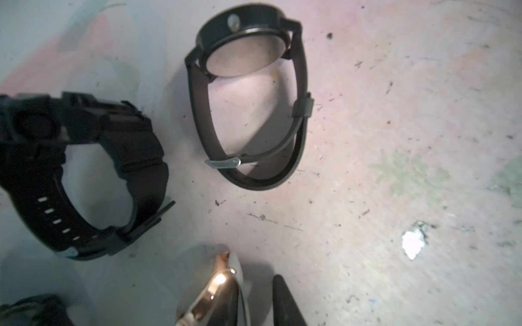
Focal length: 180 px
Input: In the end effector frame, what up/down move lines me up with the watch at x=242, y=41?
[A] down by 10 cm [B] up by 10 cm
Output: B
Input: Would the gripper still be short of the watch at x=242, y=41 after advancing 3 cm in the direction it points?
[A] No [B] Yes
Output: A
